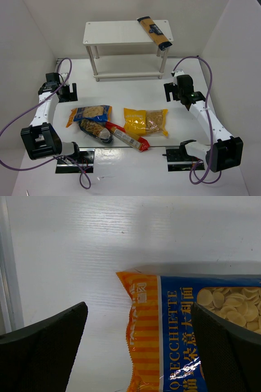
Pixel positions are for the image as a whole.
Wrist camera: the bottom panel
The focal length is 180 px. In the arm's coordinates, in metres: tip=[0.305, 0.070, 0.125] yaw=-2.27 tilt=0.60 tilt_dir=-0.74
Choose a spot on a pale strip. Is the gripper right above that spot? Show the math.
Pale strip: at (8, 269)
Where the gripper would land: (138, 278)
Offset right in the picture ≈ -0.189 m
Offset up in the picture ≈ 0.006 m
Picture right, in the arm's axes = (cos(yaw), sin(yaw)) = (cos(-2.27), sin(-2.27)) = (-0.644, -0.765)
Picture up, in the arm's axes = (-sin(yaw), cos(yaw)) = (0.765, -0.644)
Move = offset right · picture right + offset up · picture up = -0.189 · (-0.644, -0.765) + 0.006 · (0.765, -0.644) = (0.126, 0.141) m
Target = tip + move = (0.305, 0.070) + (0.126, 0.141) = (0.431, 0.211) m
Distance to move = √(0.126² + 0.141²) = 0.189 m
Lined up (within 0.02 m)? 0.189 ≥ 0.02, so no
